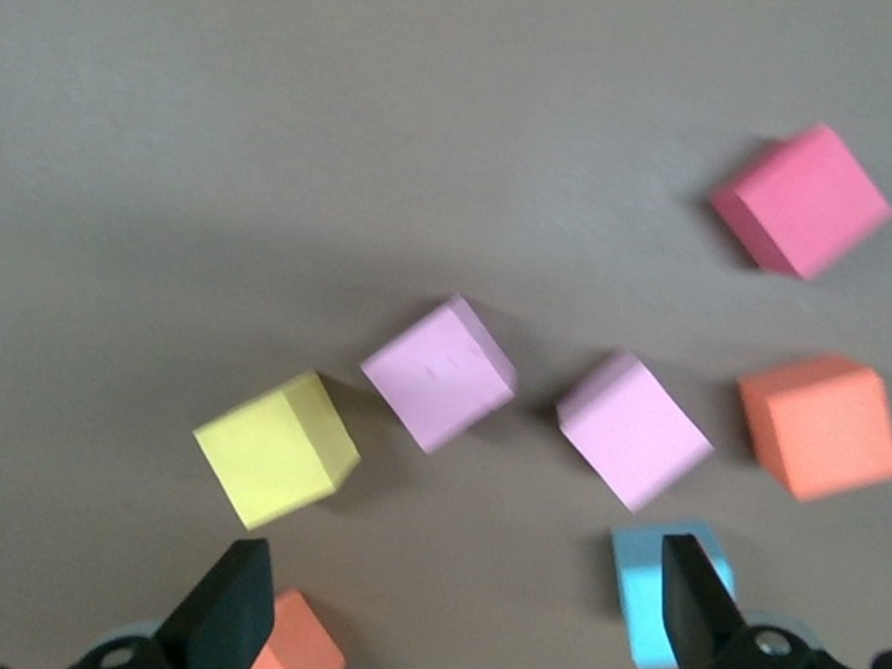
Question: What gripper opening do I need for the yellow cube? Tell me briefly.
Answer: Close to 7.5 centimetres.

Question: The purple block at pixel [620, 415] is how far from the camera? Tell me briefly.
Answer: About 36.7 centimetres.

